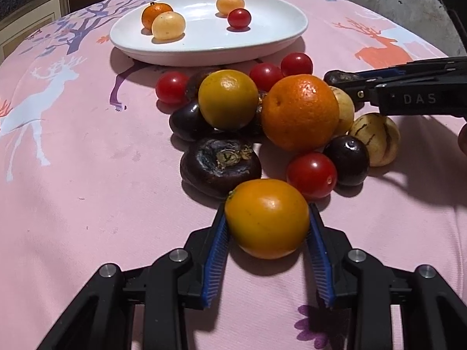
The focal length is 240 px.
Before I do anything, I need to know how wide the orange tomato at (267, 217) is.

36 millimetres

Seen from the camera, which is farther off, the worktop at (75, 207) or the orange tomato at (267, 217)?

the worktop

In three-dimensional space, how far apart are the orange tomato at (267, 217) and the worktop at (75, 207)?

127 millimetres

